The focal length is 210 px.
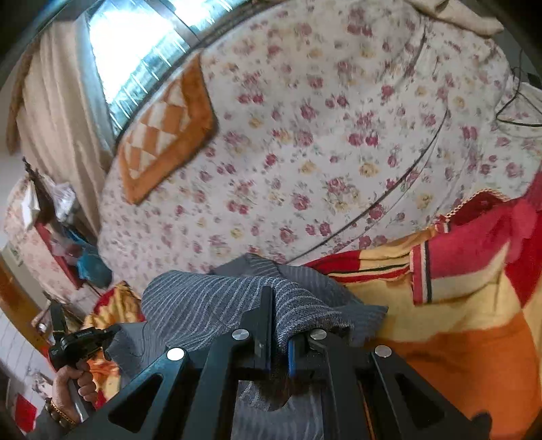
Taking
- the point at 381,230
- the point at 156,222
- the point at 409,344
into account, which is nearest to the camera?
the point at 409,344

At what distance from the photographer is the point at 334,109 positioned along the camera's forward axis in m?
0.300

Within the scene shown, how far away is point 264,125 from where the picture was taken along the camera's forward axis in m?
0.348

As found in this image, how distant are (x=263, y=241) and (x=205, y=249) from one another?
0.494ft

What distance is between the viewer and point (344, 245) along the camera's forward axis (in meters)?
0.321

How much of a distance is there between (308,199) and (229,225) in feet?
0.545

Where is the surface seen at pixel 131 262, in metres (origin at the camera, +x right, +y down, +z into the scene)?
(-0.518, 0.084, 0.638)

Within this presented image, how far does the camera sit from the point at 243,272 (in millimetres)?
384

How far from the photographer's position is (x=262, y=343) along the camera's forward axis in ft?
0.251

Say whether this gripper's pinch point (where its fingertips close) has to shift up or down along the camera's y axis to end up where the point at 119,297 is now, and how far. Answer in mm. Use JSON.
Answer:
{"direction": "down", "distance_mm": 181}

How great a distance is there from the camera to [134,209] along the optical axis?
0.554 m

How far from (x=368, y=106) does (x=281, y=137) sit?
169mm

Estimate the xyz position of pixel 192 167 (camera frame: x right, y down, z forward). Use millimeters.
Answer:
(-183, -164, 429)

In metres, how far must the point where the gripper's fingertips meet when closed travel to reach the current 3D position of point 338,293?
0.154

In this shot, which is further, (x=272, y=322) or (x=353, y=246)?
(x=353, y=246)

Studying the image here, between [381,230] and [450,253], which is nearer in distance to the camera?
[450,253]

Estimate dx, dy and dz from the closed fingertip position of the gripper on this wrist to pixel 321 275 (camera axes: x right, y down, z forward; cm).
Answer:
(6.8, 1.5, 15.9)

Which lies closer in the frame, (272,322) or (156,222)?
(272,322)

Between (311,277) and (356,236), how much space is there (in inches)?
3.83

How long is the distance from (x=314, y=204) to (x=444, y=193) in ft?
0.716

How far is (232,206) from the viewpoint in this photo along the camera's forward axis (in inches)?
15.93

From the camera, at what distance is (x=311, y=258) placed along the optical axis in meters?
0.348

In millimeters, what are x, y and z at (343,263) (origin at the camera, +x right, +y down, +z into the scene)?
(110, 38, 312)

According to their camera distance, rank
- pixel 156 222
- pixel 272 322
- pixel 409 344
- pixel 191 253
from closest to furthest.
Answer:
1. pixel 272 322
2. pixel 409 344
3. pixel 191 253
4. pixel 156 222

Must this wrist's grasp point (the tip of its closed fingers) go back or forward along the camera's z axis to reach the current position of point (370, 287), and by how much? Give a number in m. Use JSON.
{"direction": "forward", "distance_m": 0.126}

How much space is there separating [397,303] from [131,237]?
2.525 ft

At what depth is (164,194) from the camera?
1.577ft
